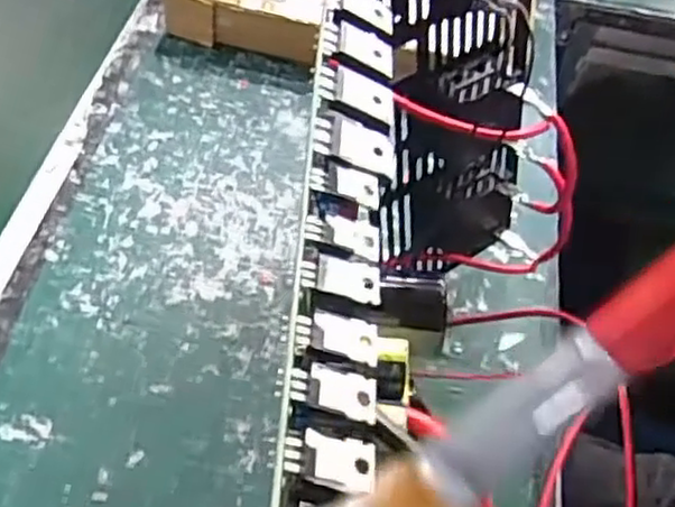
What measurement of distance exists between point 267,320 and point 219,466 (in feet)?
0.238

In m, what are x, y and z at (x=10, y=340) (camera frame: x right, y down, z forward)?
(-0.152, 0.039, 0.356)

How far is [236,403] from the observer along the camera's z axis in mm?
355

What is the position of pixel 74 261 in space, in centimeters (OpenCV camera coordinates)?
(-13.3, 0.3, 38.4)

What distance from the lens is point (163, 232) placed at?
0.401m

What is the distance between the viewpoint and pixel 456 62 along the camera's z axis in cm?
31.1

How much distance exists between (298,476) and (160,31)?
0.401 m

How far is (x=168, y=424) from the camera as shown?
0.346m

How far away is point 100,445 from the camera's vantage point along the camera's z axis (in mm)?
338

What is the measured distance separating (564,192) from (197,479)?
0.631 ft

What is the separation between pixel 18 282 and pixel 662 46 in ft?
1.634

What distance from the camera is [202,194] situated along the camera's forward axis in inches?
16.48

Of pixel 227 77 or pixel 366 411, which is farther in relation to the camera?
pixel 227 77

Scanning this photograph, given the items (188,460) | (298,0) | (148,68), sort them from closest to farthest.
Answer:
(188,460) → (148,68) → (298,0)

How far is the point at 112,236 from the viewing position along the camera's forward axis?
0.395 m

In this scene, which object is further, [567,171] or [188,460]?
[188,460]

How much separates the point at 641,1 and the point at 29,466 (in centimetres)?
51.0

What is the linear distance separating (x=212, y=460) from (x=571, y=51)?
0.444 meters

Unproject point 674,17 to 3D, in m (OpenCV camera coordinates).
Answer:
(0.251, -0.178, 0.567)

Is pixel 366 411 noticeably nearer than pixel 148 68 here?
Yes

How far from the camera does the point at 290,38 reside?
467 millimetres

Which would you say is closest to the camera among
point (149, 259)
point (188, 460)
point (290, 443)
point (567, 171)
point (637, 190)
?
point (290, 443)

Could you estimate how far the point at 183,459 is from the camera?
0.339 metres
